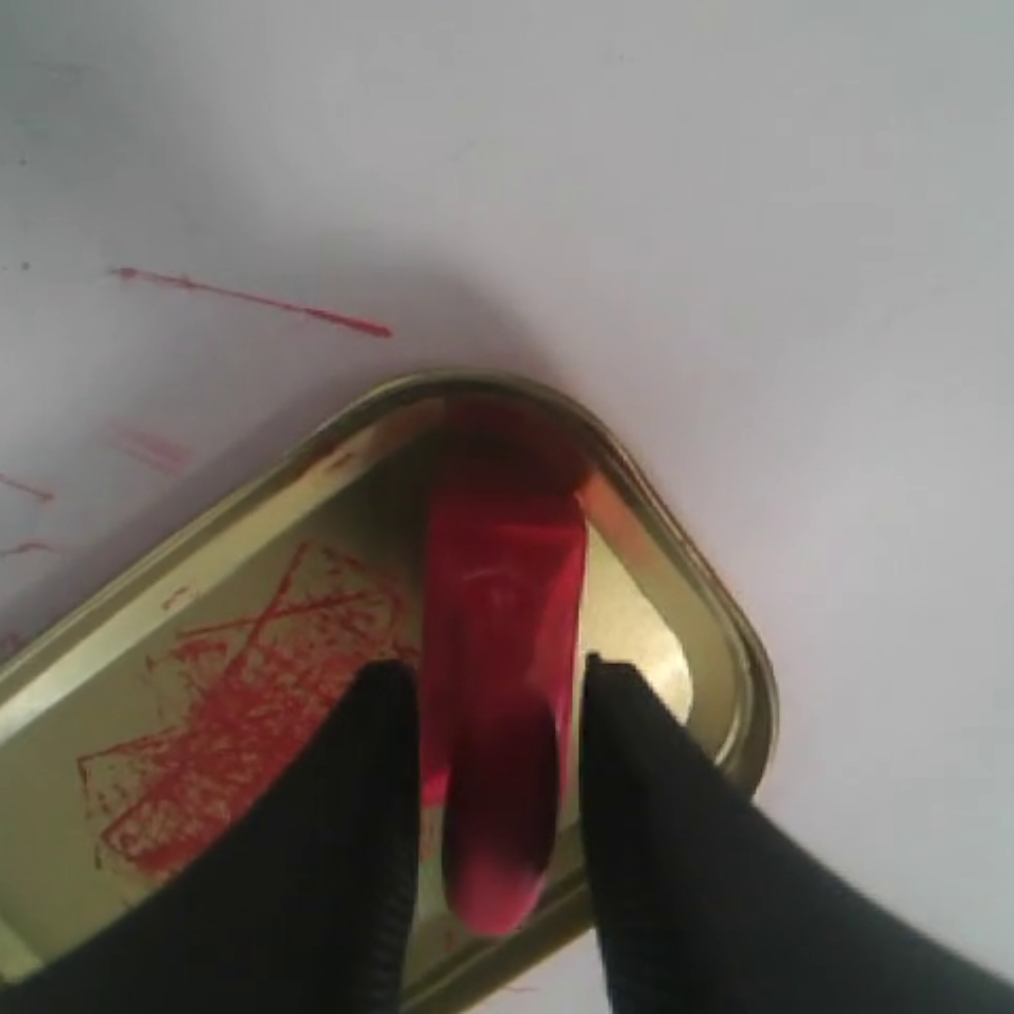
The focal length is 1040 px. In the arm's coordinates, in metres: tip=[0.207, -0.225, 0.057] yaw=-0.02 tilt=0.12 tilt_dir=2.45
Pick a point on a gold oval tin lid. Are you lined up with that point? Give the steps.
Gold oval tin lid: at (58, 793)
Spot straight below the gripper: (498, 737)
Offset right in the image ≈ -0.071 m
Offset up in the image ≈ -0.031 m
Image right, in the arm's axes = (cos(yaw), sin(yaw)) = (cos(-0.02), sin(-0.02)) = (1.000, -0.020)
Image up, in the arm's axes = (-sin(yaw), cos(yaw)) = (0.020, 1.000)
Move = offset right · image right + offset up · image up = -0.071 · (1.000, -0.020) + (-0.031) · (0.020, 1.000) = (-0.072, -0.030) m
Target = tip + move = (0.207, -0.225) + (-0.072, -0.030) = (0.135, -0.255) m
Length of the move = √((-0.072)² + (-0.030)²) = 0.078 m
Lined up (within 0.02 m)? 0.078 ≥ 0.02, so no
